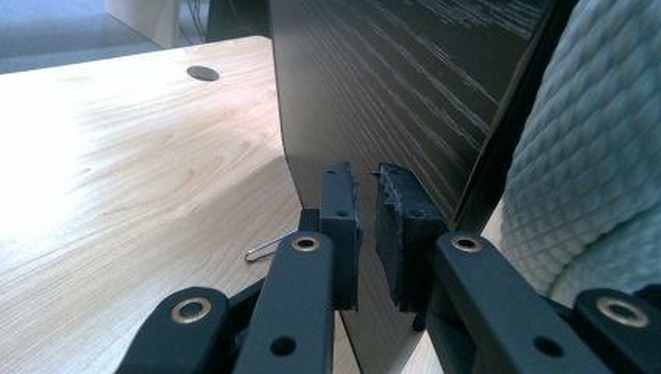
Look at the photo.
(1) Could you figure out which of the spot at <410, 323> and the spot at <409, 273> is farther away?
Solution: The spot at <410, 323>.
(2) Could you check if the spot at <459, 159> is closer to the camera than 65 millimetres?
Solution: No.
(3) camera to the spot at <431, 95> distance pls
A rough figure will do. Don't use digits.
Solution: Ninety-five millimetres.
